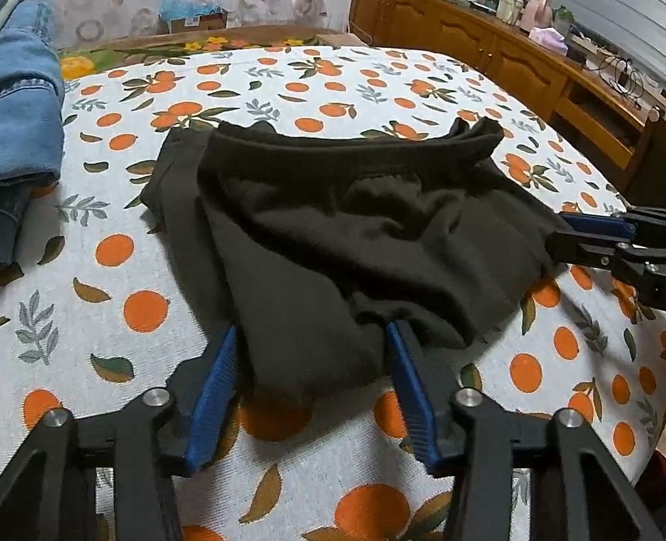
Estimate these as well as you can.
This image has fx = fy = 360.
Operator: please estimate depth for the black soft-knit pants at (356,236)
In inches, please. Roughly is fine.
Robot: Roughly 5 inches
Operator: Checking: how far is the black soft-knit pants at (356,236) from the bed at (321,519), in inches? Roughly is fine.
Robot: Roughly 4 inches
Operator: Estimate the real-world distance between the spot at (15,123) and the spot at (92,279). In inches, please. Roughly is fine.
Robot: Roughly 3 inches
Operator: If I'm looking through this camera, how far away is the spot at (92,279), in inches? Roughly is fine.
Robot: Roughly 5 inches
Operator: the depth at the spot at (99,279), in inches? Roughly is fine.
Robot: Roughly 6 inches
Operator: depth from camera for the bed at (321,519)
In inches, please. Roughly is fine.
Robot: Roughly 4 inches
